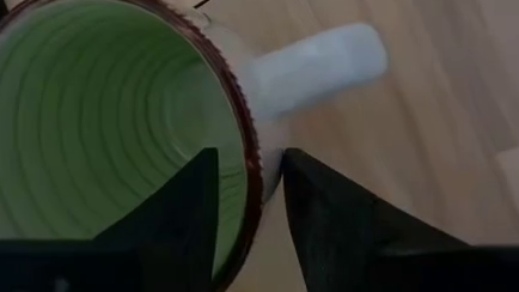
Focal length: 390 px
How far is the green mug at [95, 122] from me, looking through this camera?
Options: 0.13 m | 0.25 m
0.13 m
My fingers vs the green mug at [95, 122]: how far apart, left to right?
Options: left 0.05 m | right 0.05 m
left 0.05 m
